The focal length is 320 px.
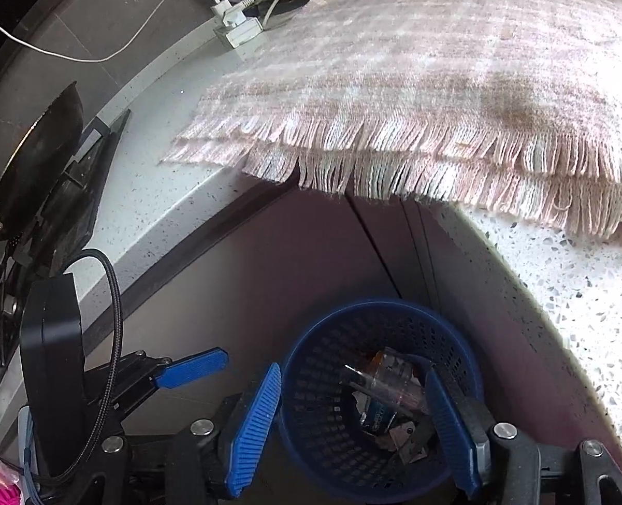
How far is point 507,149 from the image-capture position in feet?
0.386

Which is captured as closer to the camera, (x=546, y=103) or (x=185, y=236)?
(x=546, y=103)

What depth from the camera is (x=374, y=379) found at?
1.575ft

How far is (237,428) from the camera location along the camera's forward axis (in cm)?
7.4

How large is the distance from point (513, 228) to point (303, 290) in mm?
287

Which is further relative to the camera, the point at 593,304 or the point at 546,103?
the point at 546,103

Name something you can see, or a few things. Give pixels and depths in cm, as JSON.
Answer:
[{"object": "pink-and-white checked cloth", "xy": [450, 78], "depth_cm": 15.1}]

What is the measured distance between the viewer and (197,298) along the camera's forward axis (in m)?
0.313

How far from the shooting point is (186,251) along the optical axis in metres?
0.263

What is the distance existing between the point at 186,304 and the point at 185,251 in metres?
0.079

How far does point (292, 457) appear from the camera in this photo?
331mm

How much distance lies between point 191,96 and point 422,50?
30.0 cm

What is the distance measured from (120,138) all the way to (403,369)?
0.606m

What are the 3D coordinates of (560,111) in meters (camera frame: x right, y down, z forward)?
(0.112, -0.070, 0.104)

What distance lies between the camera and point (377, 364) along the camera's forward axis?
0.486m

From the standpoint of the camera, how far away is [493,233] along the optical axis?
110 millimetres

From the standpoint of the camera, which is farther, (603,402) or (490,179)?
(490,179)

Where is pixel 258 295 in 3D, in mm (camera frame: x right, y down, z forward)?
(-59, 47, 348)
